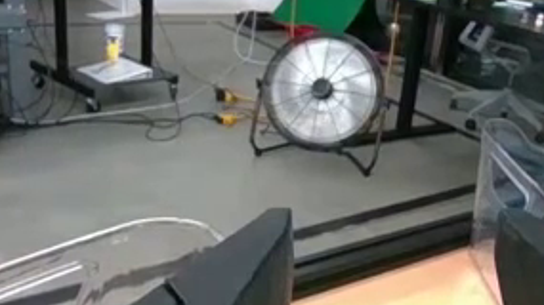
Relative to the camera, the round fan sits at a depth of 2.42 metres.
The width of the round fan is 0.46 metres.
